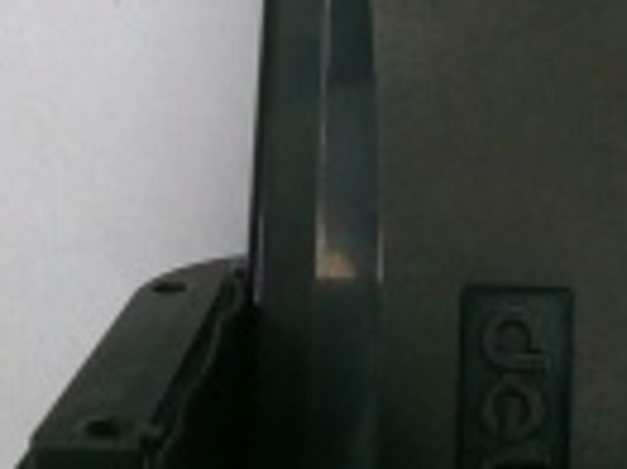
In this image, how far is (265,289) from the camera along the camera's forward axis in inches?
3.34

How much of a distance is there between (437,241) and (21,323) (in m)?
0.062

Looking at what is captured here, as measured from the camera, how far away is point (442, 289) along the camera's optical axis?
82mm

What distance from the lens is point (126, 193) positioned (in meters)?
0.126

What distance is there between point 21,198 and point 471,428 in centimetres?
6.9

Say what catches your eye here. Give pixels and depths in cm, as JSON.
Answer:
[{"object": "eraser", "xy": [509, 117], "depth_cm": 8.3}]

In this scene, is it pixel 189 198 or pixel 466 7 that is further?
pixel 189 198

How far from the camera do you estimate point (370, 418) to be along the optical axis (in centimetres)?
8.1

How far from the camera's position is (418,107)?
0.084m

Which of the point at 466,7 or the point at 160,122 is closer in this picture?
the point at 466,7

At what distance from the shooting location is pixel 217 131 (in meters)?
0.126

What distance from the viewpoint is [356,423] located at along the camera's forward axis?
81 millimetres

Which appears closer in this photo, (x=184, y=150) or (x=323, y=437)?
(x=323, y=437)

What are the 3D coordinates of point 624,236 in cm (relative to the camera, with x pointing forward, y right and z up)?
(8.1, 2.5, 0.0)

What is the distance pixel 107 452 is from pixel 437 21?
1.71 inches

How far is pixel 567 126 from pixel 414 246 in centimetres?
1.6

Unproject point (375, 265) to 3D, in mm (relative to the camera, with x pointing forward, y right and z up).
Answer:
(83, 5, -3)

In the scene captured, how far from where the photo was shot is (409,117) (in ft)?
0.276
